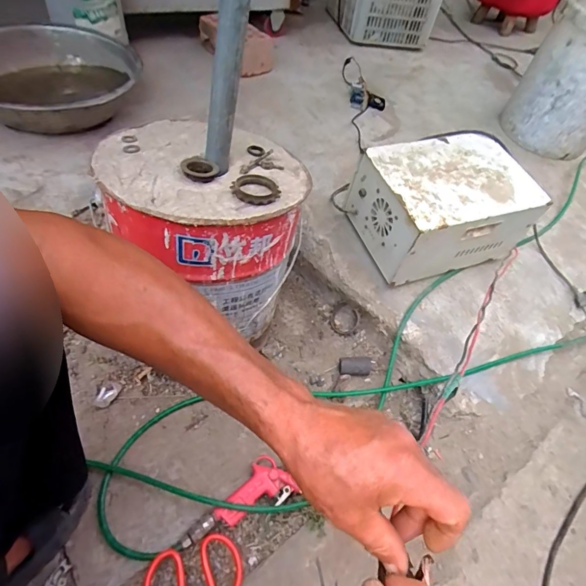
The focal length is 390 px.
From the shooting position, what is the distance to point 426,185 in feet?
2.26

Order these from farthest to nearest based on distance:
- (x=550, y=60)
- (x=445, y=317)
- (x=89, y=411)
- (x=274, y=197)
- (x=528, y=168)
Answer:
(x=528, y=168) → (x=550, y=60) → (x=445, y=317) → (x=89, y=411) → (x=274, y=197)

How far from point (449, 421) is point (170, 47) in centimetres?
119.0

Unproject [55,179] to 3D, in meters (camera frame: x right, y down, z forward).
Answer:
(-0.480, -0.230, 0.795)

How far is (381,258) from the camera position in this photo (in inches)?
30.00

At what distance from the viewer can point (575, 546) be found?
1.804 ft

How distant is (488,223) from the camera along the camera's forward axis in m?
0.69

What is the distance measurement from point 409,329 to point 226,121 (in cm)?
47.1

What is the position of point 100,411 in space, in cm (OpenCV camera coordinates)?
(-31.9, 19.5, 65.0)

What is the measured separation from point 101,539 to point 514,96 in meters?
1.40

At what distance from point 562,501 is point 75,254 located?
0.73 m

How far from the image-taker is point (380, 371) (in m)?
0.73

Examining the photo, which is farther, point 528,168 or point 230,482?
point 528,168

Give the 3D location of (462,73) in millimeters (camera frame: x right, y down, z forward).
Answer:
(573, -743, 1330)

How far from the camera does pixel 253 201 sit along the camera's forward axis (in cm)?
48.3

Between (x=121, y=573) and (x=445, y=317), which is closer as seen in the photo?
(x=121, y=573)

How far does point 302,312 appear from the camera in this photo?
32.10 inches

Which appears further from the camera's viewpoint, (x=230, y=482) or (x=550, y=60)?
(x=550, y=60)

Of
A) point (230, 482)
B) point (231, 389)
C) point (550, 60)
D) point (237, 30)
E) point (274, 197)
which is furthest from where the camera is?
point (550, 60)

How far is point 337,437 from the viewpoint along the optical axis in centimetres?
26.7

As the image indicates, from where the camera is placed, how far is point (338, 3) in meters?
1.34

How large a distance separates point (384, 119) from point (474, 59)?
61.8cm

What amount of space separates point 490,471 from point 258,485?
37.3 centimetres
